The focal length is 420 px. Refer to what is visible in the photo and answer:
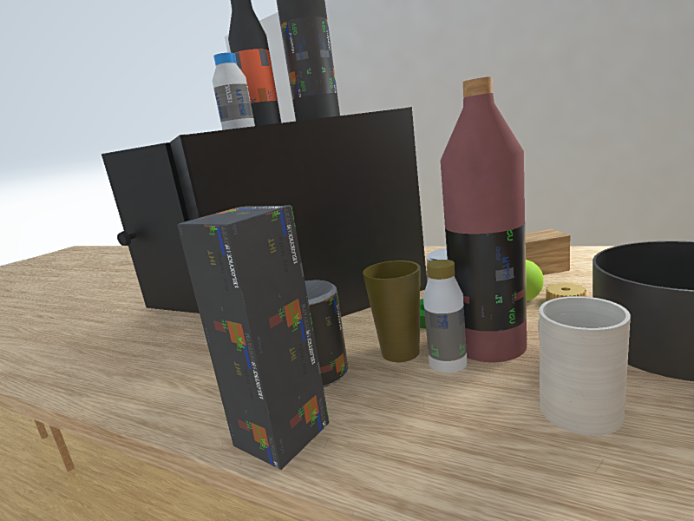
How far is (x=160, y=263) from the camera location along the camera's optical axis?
2.536 ft

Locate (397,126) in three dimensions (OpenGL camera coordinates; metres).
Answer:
(0.078, 0.206, -0.648)

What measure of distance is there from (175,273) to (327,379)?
0.416 meters

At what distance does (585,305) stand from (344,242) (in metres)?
0.347

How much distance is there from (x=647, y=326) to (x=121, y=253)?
1.440 m

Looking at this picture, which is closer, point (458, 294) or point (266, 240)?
point (266, 240)

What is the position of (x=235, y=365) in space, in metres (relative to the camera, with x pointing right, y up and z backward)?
(-0.096, -0.090, -0.363)

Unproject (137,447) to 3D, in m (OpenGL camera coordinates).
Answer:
(-0.223, -0.199, -0.448)

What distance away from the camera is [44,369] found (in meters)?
0.636

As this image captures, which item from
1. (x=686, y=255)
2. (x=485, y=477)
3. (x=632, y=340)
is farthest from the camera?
(x=686, y=255)

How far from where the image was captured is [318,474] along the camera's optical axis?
363mm

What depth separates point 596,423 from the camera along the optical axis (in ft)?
1.176

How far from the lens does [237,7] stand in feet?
2.082

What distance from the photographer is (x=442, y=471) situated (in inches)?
13.67

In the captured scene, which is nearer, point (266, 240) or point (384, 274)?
point (266, 240)

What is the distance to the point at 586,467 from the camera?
0.332 metres

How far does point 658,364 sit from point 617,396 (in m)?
0.113

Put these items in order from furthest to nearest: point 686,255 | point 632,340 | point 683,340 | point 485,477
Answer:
point 686,255, point 632,340, point 683,340, point 485,477

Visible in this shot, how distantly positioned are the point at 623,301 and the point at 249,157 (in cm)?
47.0

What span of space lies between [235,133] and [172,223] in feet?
0.842

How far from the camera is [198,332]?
69.2cm

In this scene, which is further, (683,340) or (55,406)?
(55,406)

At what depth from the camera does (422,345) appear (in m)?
0.552
